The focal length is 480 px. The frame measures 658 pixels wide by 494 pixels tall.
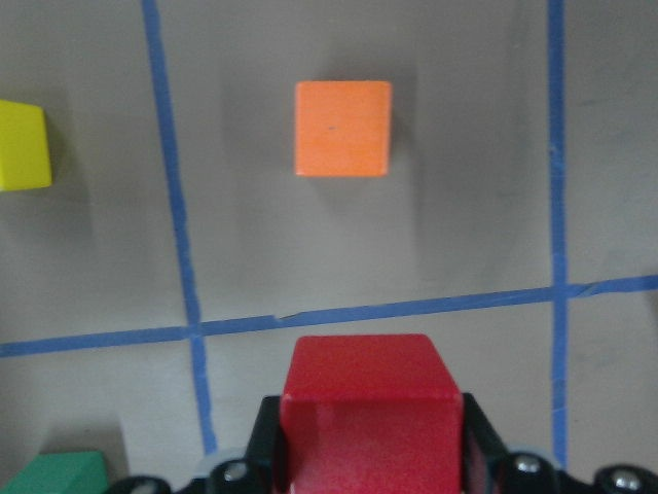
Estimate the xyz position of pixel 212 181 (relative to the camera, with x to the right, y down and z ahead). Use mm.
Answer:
(-79, -40, 304)

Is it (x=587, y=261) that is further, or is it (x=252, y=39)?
(x=587, y=261)

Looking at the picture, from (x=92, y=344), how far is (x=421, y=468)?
274mm

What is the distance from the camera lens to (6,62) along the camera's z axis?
292 millimetres

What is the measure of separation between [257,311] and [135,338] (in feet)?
0.282

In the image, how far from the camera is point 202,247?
0.312m

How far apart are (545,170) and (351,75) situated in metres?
0.137

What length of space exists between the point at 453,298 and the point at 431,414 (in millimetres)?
201

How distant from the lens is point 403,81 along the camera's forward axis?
0.961 ft

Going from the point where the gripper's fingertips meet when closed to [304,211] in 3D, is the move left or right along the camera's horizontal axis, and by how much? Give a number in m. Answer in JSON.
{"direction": "left", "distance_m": 0.030}

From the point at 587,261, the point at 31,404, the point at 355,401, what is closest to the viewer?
the point at 355,401

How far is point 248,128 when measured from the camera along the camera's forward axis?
0.298 meters

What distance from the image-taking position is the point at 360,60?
0.291 meters

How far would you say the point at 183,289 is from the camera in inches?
12.49

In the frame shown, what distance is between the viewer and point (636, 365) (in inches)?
12.81

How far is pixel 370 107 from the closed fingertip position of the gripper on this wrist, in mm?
159

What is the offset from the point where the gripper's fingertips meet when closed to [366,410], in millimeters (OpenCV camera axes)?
(-3, -17, -36)

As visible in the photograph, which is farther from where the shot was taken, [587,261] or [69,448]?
[69,448]

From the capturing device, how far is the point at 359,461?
0.413 ft

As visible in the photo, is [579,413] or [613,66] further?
[579,413]

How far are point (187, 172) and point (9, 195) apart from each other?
118mm

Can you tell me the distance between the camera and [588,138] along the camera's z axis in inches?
11.75

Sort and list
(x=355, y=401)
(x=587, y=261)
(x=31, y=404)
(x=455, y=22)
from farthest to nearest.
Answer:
(x=31, y=404), (x=587, y=261), (x=455, y=22), (x=355, y=401)

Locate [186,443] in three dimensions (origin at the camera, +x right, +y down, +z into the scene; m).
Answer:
(-0.106, 0.142, 0.337)

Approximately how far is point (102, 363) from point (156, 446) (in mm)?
71

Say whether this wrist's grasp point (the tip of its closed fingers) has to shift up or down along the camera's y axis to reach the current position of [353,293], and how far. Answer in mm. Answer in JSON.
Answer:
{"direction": "up", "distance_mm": 27}

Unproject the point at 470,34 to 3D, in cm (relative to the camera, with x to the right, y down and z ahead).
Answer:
(8.2, -12.7, 28.8)
